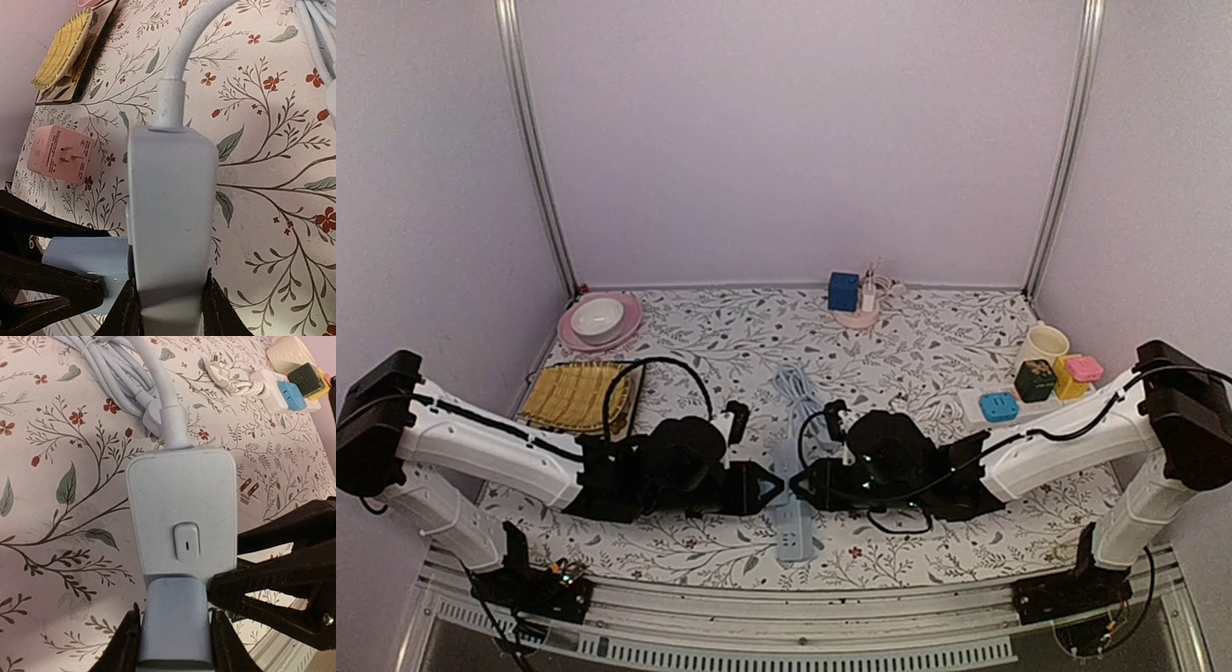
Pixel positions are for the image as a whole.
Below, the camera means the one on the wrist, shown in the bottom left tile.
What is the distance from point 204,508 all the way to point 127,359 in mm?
201

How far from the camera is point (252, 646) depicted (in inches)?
8.62

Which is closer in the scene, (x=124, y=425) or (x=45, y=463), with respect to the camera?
(x=45, y=463)

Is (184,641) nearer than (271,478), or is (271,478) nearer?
(184,641)

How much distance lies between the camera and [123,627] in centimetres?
7.7

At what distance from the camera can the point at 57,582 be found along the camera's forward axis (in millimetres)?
140

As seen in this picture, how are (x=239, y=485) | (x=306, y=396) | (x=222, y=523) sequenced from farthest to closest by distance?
(x=306, y=396) > (x=239, y=485) > (x=222, y=523)

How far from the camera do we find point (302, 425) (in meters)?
0.444

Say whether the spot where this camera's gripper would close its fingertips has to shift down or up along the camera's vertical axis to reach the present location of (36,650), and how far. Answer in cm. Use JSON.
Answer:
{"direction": "down", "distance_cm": 4.4}

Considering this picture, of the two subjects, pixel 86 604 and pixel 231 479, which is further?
pixel 86 604

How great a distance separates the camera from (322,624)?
3.68 inches

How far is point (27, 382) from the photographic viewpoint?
15.5cm

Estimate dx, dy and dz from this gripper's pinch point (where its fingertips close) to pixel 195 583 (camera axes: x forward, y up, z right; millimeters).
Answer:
(4, 16, 9)

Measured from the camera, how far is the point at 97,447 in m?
0.179

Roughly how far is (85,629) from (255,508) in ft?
0.725

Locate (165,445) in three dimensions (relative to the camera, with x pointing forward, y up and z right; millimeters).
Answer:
(94, 23, -1)

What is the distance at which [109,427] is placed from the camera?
0.188 metres

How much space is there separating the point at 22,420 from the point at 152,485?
0.430 feet

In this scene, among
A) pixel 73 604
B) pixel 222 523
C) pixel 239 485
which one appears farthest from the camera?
pixel 239 485

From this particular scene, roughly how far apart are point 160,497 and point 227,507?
1.04 inches

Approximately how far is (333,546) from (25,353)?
0.261 metres

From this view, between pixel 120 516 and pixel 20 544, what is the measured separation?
0.247 feet

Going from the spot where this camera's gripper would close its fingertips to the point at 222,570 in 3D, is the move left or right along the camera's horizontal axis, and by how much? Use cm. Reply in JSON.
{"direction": "right", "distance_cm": 2.1}

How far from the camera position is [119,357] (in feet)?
0.686

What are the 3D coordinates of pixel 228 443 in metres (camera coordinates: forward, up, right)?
(0.271, 0.072, 0.072)

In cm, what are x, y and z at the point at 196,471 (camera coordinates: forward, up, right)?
(8.7, 1.2, 1.1)

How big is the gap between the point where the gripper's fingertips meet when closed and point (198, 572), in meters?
0.024
